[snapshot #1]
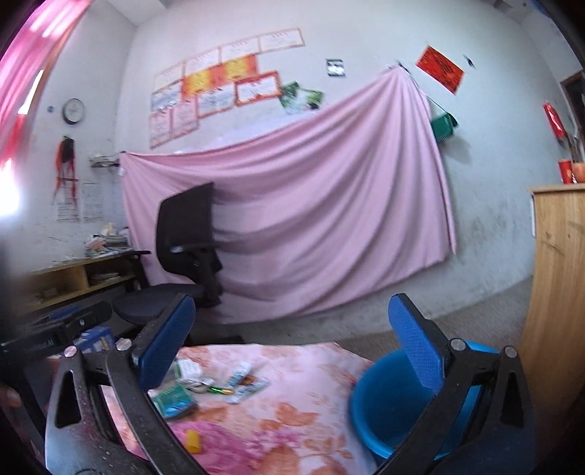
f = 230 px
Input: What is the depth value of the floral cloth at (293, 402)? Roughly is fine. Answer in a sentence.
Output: From the viewpoint of this photo, the floral cloth at (293, 402) is 233 mm away.
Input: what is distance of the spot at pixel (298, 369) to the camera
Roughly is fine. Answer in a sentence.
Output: Seen from the camera, the spot at pixel (298, 369) lies at a depth of 313 mm.
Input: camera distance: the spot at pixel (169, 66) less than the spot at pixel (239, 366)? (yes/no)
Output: No
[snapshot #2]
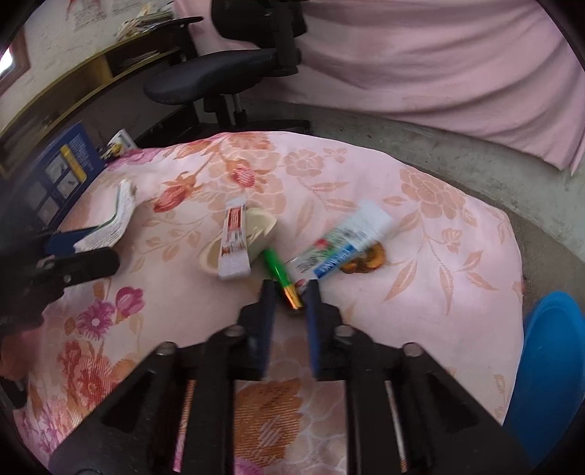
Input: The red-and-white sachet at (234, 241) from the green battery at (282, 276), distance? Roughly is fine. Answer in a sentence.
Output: The Euclidean distance from the red-and-white sachet at (234, 241) to the green battery at (282, 276) measures 32 mm.
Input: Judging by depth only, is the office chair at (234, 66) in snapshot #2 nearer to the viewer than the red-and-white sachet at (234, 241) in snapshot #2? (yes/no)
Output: No
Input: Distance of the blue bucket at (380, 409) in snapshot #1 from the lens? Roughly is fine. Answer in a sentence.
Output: In camera coordinates, the blue bucket at (380, 409) in snapshot #1 has a depth of 289 mm.
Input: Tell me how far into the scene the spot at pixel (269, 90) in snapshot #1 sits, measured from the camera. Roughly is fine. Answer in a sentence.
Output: The distance between the camera and the spot at pixel (269, 90) in snapshot #1 comes out to 1113 mm.
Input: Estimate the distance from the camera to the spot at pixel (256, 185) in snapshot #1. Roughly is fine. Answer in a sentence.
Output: Along the camera's viewing axis, the spot at pixel (256, 185) in snapshot #1 is 1103 mm out.
